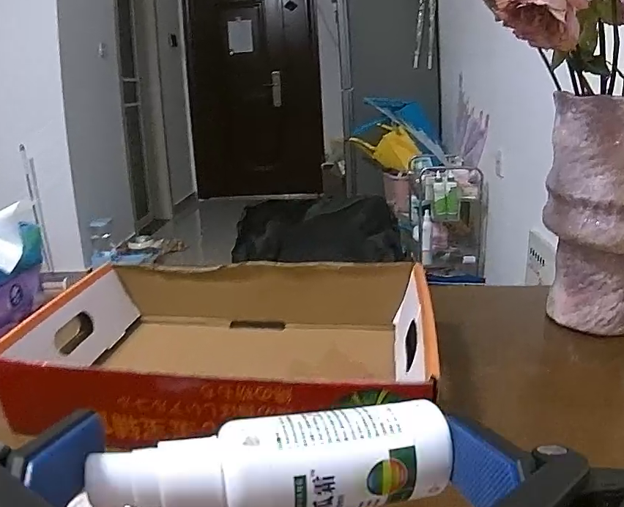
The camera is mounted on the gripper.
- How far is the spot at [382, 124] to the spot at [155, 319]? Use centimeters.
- roughly 231.1 centimeters
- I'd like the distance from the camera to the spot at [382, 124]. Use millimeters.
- The spot at [382, 124] sits about 2702 millimeters away.
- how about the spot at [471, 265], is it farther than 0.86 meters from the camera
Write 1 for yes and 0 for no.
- 1
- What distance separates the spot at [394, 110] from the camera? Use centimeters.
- 258.8 centimeters or so.
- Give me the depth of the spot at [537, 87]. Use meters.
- That's 1.369 meters.
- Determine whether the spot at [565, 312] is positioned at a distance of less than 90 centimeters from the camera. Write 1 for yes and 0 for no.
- 1
